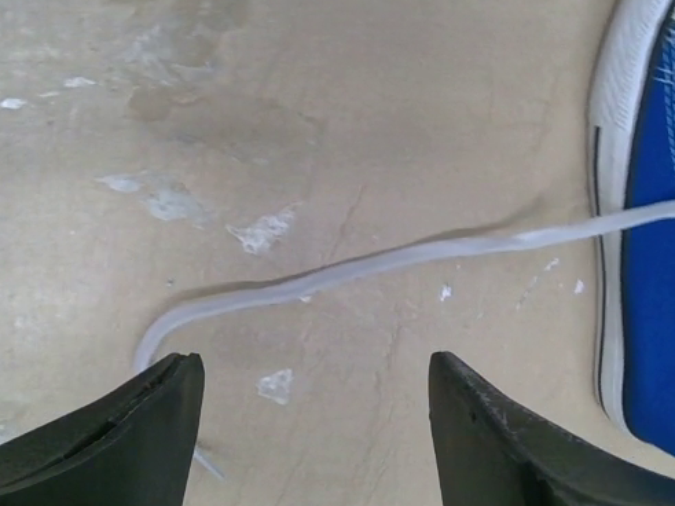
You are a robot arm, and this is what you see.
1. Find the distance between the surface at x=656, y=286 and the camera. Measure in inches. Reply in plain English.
Along the camera's viewing axis, the surface at x=656, y=286 is 10.1 inches out.
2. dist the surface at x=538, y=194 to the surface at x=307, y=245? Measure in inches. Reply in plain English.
Between the surface at x=538, y=194 and the surface at x=307, y=245, the distance is 4.2 inches.
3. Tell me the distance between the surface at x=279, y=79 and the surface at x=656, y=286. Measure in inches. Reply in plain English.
The real-world distance between the surface at x=279, y=79 and the surface at x=656, y=286 is approximately 7.2 inches.
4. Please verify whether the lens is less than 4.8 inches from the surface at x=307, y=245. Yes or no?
No
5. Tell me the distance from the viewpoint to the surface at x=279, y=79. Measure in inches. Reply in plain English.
The depth of the surface at x=279, y=79 is 8.5 inches.
